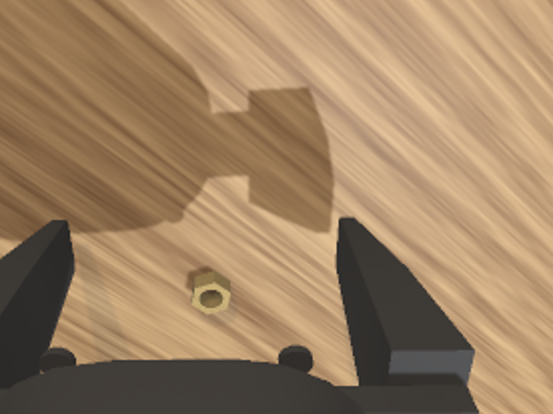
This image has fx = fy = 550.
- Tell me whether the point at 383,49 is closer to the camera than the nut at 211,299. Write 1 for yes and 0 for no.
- 1
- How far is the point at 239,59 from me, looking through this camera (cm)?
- roughly 12.0 cm
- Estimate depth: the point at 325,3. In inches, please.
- roughly 4.5 in
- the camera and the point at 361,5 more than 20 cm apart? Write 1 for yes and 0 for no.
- 0
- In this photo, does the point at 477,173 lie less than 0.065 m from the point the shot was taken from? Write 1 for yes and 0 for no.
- 0
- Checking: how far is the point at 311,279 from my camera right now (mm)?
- roughly 156 mm
